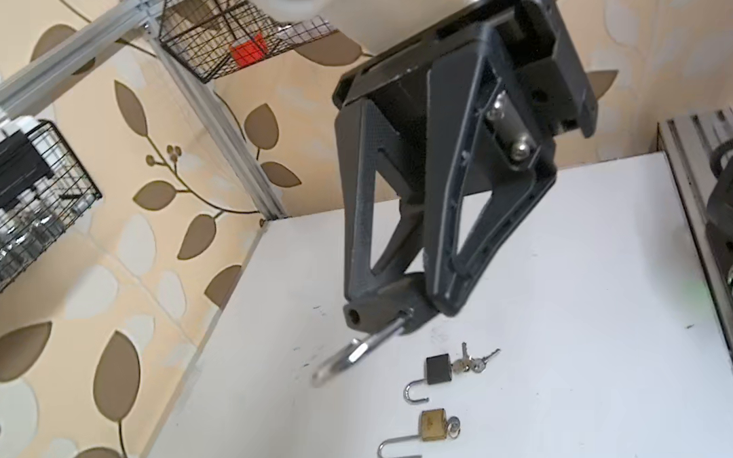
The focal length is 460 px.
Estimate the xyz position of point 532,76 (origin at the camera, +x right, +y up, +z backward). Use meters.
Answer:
(0.060, 0.051, -0.164)

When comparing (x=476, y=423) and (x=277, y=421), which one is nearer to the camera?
(x=476, y=423)

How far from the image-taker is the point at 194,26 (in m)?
0.748

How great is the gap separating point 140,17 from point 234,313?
47.1 centimetres

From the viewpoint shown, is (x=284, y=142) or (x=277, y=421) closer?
(x=277, y=421)

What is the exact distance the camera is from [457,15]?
17.1cm

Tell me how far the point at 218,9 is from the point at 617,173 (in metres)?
0.638

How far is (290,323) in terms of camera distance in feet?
2.313

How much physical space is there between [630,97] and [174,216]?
74.6 cm

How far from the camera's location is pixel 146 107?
0.763m

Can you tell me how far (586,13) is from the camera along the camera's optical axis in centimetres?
62.7

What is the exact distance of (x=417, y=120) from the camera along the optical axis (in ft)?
0.623

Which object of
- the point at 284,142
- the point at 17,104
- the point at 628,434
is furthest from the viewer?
the point at 284,142

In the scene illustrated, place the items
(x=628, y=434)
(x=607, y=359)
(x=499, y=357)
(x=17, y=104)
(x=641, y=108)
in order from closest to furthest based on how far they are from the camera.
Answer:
(x=628, y=434) < (x=607, y=359) < (x=499, y=357) < (x=17, y=104) < (x=641, y=108)

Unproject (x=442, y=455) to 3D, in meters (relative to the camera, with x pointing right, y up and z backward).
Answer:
(0.081, -0.224, -0.464)

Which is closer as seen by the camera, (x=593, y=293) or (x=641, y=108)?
(x=593, y=293)

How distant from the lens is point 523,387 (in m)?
0.481

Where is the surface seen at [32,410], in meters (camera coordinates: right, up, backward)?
(-0.405, -0.207, -0.549)

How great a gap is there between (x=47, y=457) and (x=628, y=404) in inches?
26.27

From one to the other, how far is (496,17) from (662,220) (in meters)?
0.519

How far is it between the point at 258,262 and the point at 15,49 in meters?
0.449

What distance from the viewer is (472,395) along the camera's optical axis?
0.500 meters

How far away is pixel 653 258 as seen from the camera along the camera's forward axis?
0.528 metres
